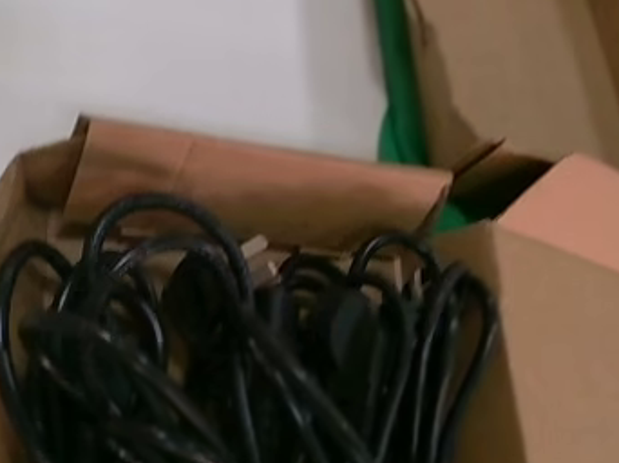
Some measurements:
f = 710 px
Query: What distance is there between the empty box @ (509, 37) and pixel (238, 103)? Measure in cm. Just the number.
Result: 21.8
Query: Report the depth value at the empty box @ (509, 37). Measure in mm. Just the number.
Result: 486
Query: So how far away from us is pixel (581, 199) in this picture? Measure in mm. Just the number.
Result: 378
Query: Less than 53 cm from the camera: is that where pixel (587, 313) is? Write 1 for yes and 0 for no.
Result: 1
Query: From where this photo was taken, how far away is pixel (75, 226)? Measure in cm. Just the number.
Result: 28.6
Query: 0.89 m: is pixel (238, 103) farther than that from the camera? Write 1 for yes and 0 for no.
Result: 0
